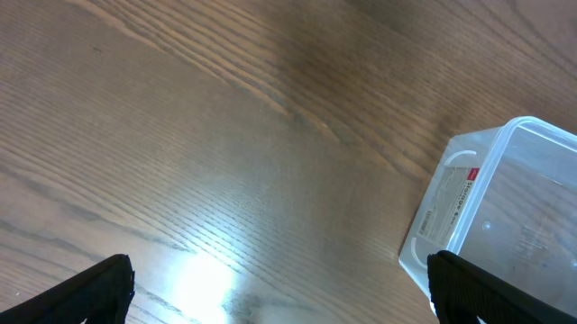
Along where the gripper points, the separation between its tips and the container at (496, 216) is 21 cm.
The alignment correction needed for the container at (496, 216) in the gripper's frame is 24 cm right and 14 cm down.
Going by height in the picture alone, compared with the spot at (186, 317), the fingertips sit higher.
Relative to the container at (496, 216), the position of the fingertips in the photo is lower.
